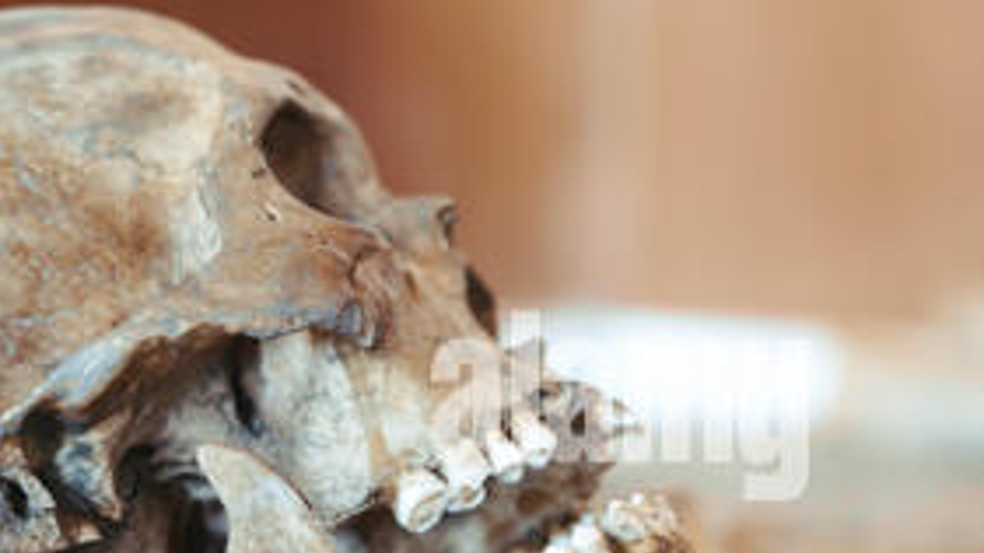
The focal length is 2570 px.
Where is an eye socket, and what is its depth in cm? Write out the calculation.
Location: (309, 162)
Opposite edges: (274, 113), (351, 218)
Span in the image = sqrt((351 - 274)^2 + (218 - 113)^2) = 130 px
Actual span ≈ 2.4 cm
Distance from the camera = focal length * actual span / span in the image = 2570 * 2.4 / 130 = 47.4 cm
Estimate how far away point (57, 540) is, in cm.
41.1
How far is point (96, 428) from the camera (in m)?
0.414
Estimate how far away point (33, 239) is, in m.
0.418
